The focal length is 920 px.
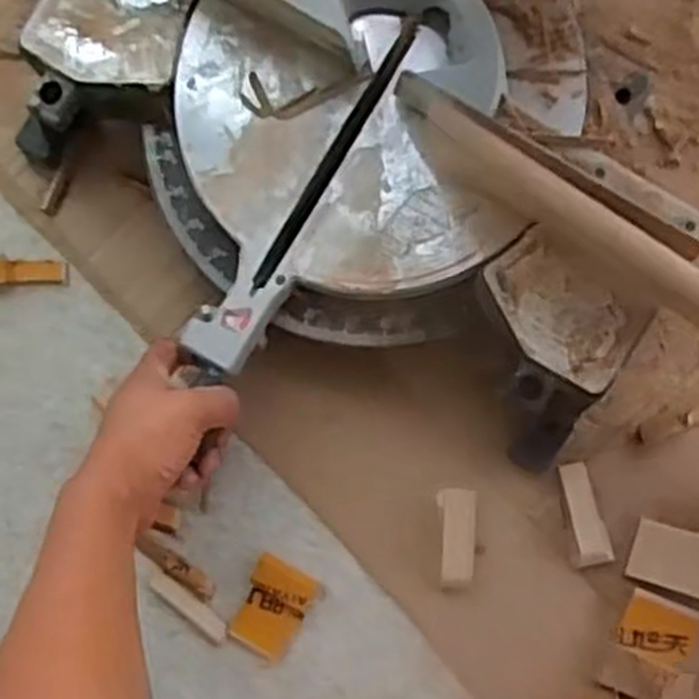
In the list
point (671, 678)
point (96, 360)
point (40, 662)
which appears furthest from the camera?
point (96, 360)

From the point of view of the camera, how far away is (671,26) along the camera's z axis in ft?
2.186

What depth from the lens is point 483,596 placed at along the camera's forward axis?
628mm

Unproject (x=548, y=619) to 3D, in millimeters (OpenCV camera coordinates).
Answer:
(137, 187, 615)

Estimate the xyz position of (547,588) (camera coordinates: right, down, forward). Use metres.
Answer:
(0.136, 0.166, 0.617)

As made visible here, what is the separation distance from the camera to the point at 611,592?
0.611 metres

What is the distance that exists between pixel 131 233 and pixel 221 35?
0.157 metres

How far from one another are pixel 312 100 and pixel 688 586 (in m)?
0.403

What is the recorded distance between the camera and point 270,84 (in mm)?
602

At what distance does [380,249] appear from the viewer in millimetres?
585

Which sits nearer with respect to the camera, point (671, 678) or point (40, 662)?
point (40, 662)

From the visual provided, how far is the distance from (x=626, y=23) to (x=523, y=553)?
378 mm

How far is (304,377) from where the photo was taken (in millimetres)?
639

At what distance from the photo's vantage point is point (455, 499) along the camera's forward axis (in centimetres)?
61.7

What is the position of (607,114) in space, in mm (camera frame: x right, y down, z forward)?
(166, -149, 609)

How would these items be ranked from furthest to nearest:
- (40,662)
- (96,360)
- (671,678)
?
1. (96,360)
2. (671,678)
3. (40,662)

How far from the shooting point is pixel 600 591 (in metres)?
0.612

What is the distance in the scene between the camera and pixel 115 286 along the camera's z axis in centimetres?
67.5

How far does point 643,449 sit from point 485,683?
0.196 metres

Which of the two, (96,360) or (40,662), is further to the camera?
(96,360)

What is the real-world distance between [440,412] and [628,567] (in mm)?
167

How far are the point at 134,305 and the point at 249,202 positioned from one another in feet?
0.447

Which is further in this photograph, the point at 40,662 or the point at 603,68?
the point at 603,68
